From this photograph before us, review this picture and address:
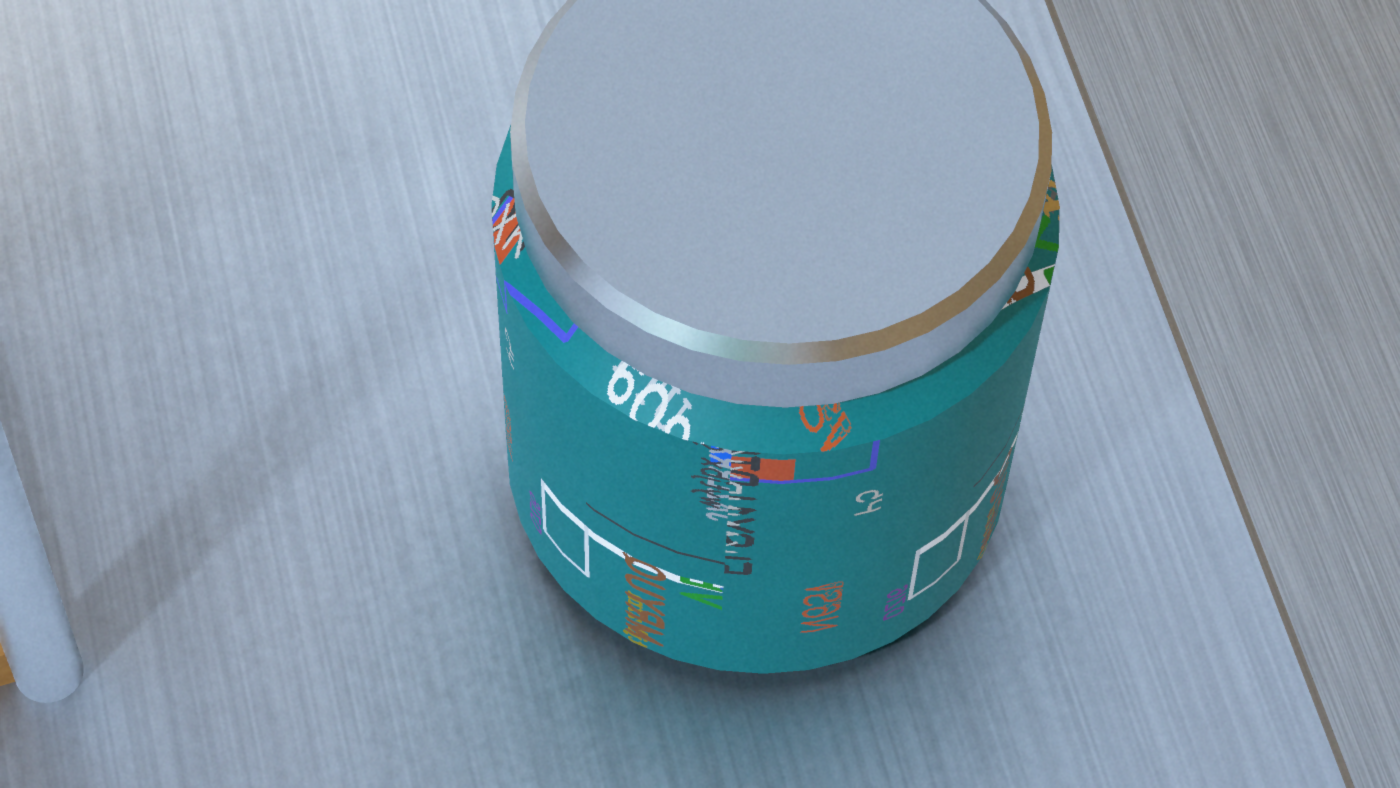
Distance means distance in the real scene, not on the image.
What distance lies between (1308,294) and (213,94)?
111.4 cm

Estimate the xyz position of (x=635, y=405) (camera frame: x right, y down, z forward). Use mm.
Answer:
(-9, 2, 424)

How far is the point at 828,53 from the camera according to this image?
0.431 meters

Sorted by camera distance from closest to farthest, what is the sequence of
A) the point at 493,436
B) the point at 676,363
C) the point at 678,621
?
the point at 676,363, the point at 678,621, the point at 493,436

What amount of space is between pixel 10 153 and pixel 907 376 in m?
0.188

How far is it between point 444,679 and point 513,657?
0.011 meters

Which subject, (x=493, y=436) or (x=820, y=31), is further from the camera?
(x=493, y=436)

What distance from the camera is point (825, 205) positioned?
418mm

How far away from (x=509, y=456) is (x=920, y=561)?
0.067m

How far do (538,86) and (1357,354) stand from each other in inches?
46.96

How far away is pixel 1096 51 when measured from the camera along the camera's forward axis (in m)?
1.658

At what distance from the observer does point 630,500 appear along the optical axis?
444 mm

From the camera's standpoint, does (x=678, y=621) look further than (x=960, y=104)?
Yes

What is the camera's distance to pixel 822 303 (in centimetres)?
41.0

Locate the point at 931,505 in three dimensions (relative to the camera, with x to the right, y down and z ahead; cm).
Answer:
(3.3, 1.6, 45.0)

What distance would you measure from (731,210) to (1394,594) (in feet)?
3.732

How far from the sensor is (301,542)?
49.7 centimetres

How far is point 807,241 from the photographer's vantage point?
415 mm

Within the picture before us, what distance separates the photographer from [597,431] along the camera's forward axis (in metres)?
0.434

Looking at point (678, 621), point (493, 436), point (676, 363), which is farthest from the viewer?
point (493, 436)

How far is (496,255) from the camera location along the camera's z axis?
1.435 ft

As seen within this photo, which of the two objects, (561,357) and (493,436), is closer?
(561,357)

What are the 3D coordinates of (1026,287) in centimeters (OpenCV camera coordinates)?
(4.5, -1.5, 43.3)
